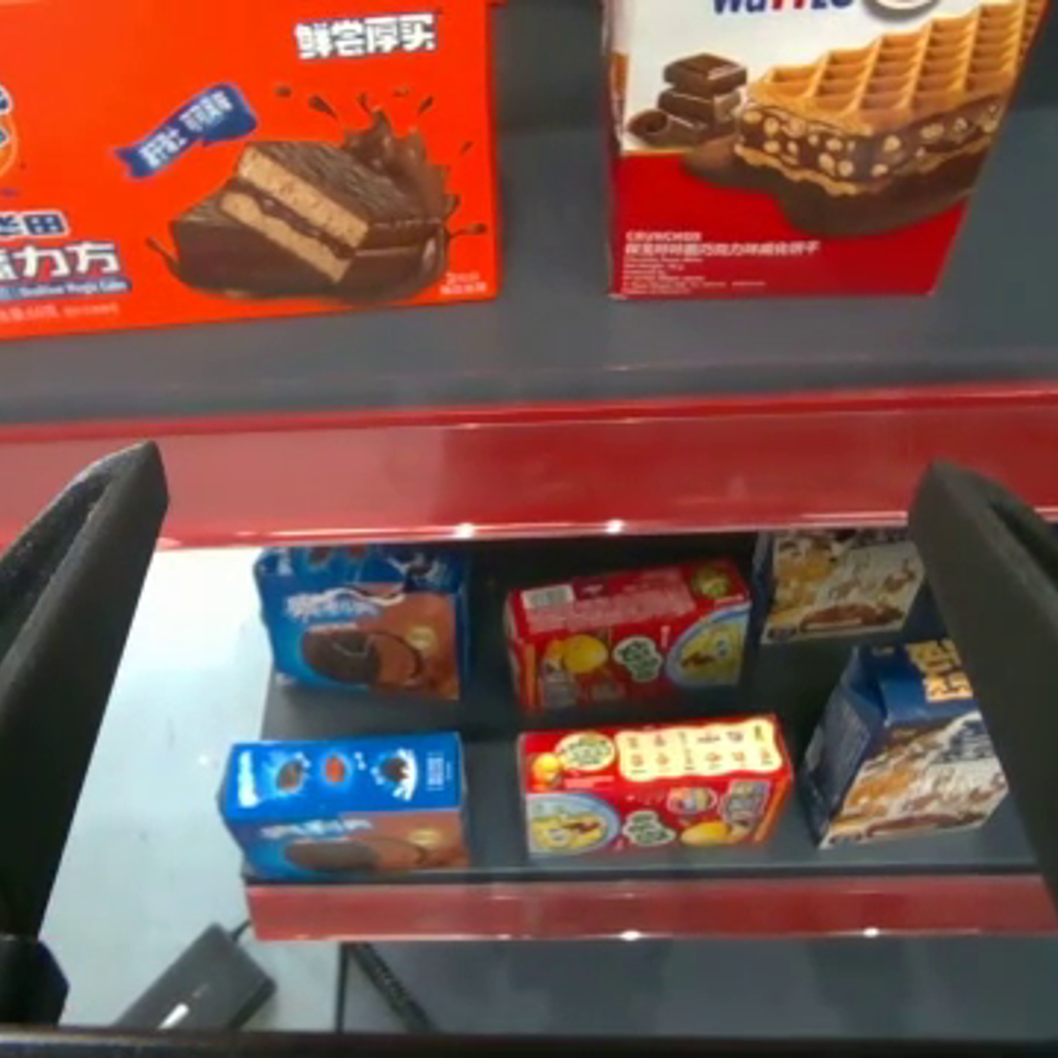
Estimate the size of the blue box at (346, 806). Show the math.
True span ≈ 12.8 cm
Edges: (221, 813), (462, 801)
Apparent span = √((462 - 221)² + (813 - 801)²) = 241 px
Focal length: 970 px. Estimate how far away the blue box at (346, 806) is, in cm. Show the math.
Depth = focal length · true span / apparent span = 970 · 12.8 / 241 = 51.5 cm
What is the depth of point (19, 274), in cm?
26.8
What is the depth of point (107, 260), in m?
0.265
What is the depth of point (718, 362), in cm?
26.3
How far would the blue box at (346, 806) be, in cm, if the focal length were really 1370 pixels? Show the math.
Depth = focal length · true span / apparent span = 1370 · 12.8 / 241 = 72.8 cm
